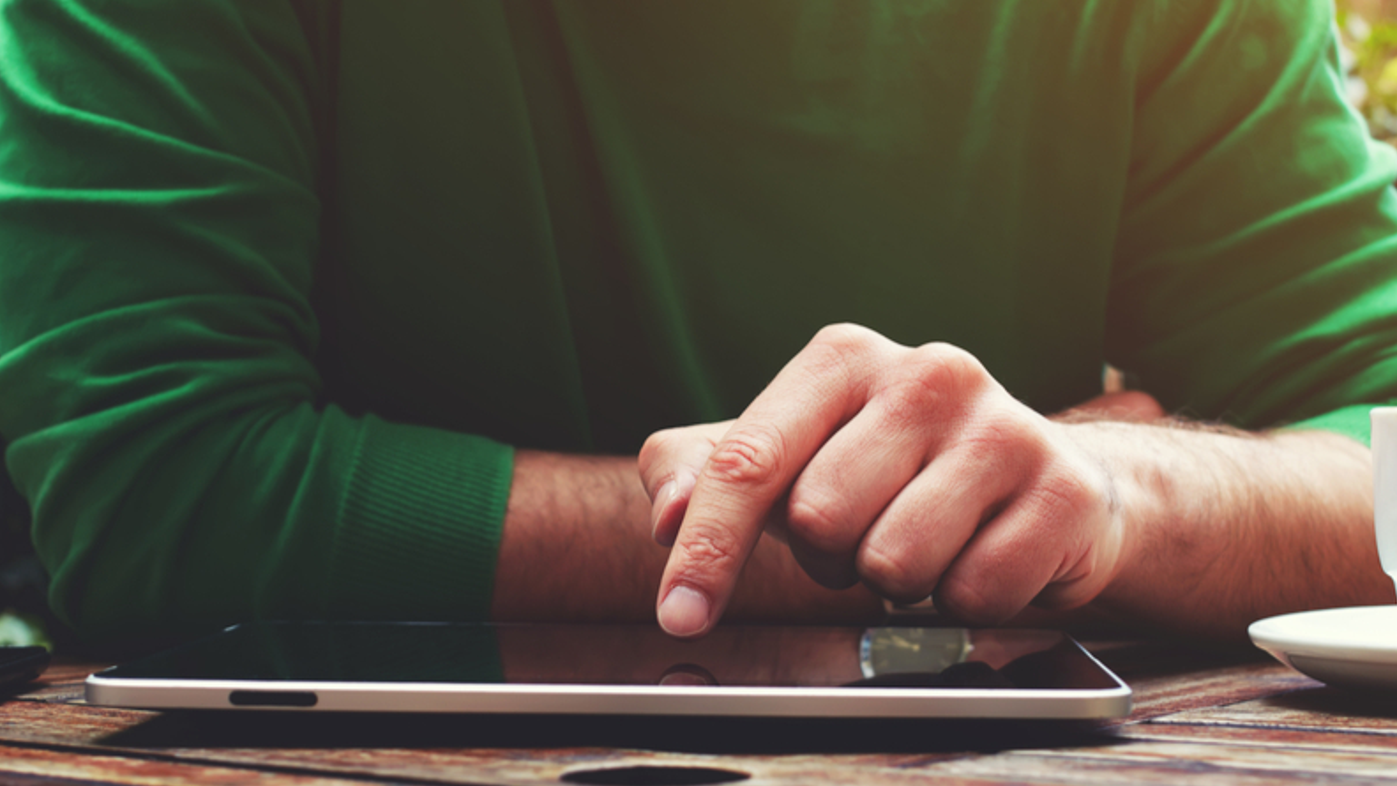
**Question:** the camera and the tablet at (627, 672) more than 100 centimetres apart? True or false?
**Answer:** False

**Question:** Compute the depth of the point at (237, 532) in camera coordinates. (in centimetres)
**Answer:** Roughly 71.1 centimetres from the viewpoint.

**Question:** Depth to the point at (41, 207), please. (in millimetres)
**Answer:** Roughly 715 millimetres from the viewpoint.

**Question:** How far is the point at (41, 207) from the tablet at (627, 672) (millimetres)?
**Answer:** Estimated: 348 millimetres.

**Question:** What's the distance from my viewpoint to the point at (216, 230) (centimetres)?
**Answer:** Around 73.5 centimetres.

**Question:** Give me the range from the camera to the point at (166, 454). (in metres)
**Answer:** 0.712 metres from the camera.

